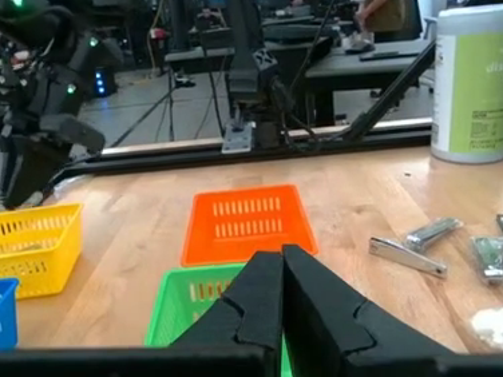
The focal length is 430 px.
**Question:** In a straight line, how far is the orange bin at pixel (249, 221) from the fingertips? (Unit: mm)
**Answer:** 379

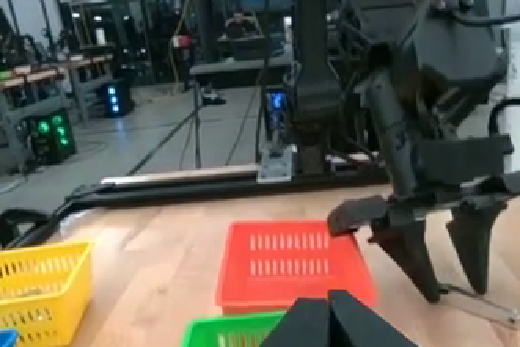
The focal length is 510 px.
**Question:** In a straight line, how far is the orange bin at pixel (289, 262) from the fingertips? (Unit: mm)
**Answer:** 355

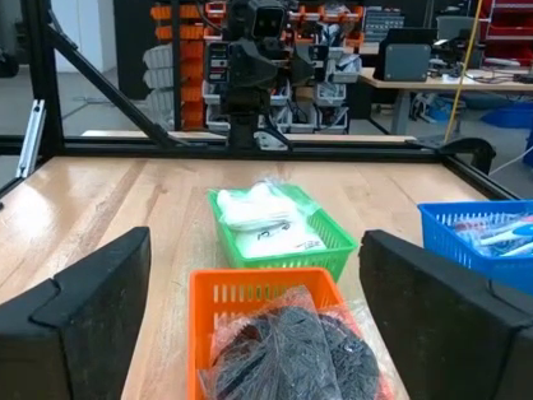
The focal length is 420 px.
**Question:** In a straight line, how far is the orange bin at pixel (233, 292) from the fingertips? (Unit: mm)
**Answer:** 246

